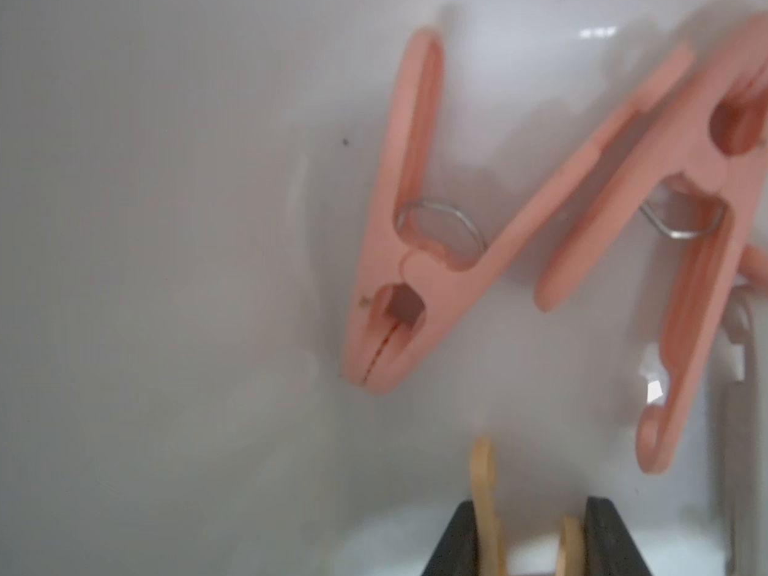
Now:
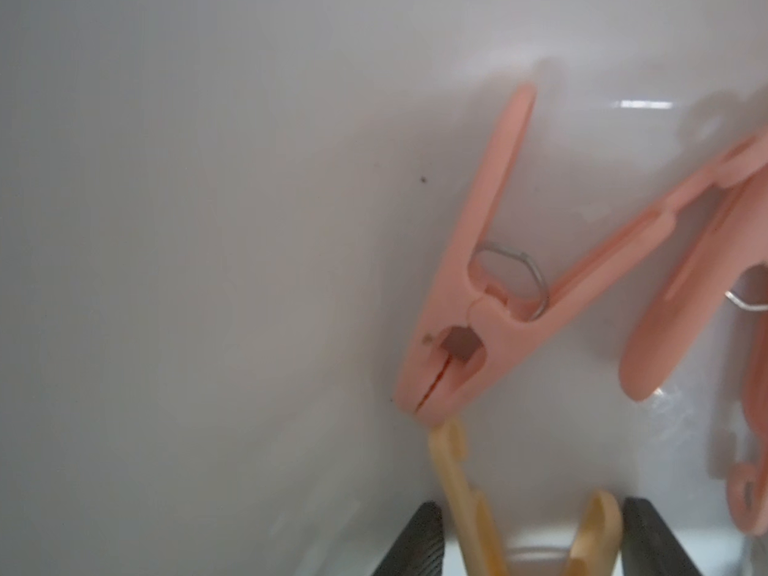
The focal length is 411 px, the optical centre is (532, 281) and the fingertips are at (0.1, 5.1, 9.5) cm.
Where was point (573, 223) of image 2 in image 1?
[513, 175]
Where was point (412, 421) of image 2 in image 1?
[366, 395]
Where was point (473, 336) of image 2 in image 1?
[411, 293]
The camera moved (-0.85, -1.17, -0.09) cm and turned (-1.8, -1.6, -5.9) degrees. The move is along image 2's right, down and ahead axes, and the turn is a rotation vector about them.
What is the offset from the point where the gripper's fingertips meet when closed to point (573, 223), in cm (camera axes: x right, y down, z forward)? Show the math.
In image 1: (513, 175)
Lens distortion: small
With the camera's turn undone = (513, 175) rotated by (1.8, 1.6, 5.9) degrees = (536, 160)
Parallax in y = 160 − 223 = -63 px
Pixels from centre = 160 − 281 = -121 px
Depth = (focal length × move down − pixels from centre × move ahead) ÷ parallax = (411 × (-1.17) − (-121) × (-0.09)) ÷ (-63) = (-480.87 − 10.89) ÷ (-63) = -491.76 ÷ (-63) = 7.8 cm
Right of the camera = (x − centre x) × depth ÷ focal length = (573 − 532) × 7.8 ÷ 411 = 0.8 cm
Down from the camera = (y − centre y) × depth ÷ focal length = (223 − 281) × 7.8 ÷ 411 = -1.1 cm
Offset = (right, down, depth) − fingertips = (0.8, -1.1, 7.8) − (0.1, 5.1, 9.5) = (0.7, -6.2, -1.7) cm
Between the fingers? no
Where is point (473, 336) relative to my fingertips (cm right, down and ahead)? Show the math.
In image 1: (411, 293)
Lens distortion: small
With the camera's turn undone = (411, 293) rotated by (1.8, 1.6, 5.9) degrees = (423, 268)
Parallax in y = 268 − 336 = -68 px
Pixels from centre = 268 − 281 = -13 px
Depth = (focal length × move down − pixels from centre × move ahead) ÷ parallax = (411 × (-1.17) − (-13) × (-0.09)) ÷ (-68) = (-480.87 − 1.17) ÷ (-68) = -482.04 ÷ (-68) = 7.1 cm
Right of the camera = (x − centre x) × depth ÷ focal length = (473 − 532) × 7.1 ÷ 411 = -1.0 cm
Down from the camera = (y − centre y) × depth ÷ focal length = (336 − 281) × 7.1 ÷ 411 = 1.0 cm
Offset = (right, down, depth) − fingertips = (-1.0, 1.0, 7.1) − (0.1, 5.1, 9.5) = (-1.1, -4.1, -2.4) cm
Between the fingers? no
